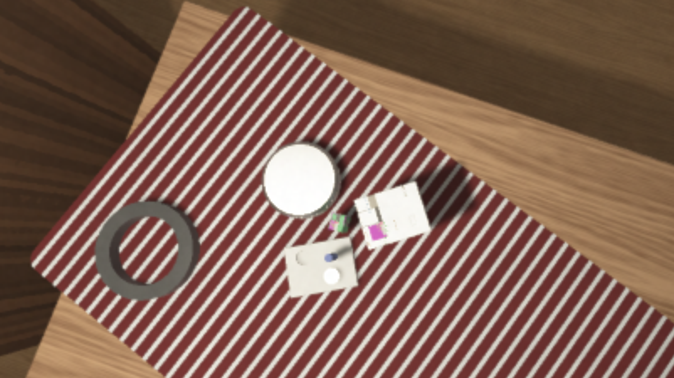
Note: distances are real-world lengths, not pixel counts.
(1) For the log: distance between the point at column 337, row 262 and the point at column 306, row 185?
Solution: 9 cm
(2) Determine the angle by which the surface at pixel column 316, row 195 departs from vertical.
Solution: 89°
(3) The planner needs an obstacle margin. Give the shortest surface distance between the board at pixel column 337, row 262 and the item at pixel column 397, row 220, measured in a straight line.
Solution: 2 cm
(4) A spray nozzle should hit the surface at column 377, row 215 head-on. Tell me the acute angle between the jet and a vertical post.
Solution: 0°
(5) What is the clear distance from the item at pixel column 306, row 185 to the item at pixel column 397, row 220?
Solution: 3 cm
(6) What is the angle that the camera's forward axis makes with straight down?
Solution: 8°
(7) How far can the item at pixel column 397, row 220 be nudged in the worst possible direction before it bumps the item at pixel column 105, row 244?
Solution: 19 cm
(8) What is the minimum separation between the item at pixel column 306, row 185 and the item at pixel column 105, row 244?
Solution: 9 cm
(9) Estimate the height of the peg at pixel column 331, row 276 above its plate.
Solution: 1 cm
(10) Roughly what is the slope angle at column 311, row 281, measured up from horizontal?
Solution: 0°
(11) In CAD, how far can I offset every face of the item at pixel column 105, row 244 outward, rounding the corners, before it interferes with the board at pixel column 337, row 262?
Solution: 10 cm
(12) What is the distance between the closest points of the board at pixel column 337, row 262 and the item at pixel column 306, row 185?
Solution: 3 cm
